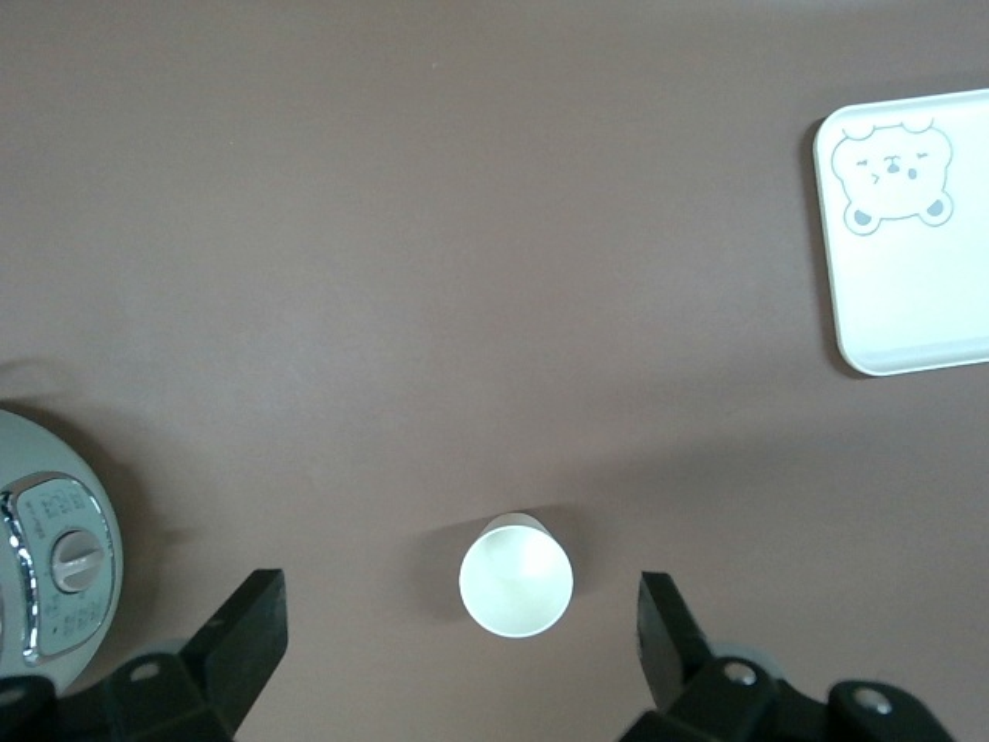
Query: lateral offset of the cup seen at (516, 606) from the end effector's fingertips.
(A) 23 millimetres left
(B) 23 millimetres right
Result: (B) 23 millimetres right
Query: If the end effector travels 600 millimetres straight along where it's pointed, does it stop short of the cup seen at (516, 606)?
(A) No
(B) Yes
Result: (A) No
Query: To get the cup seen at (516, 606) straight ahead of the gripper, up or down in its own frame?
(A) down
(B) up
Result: (A) down
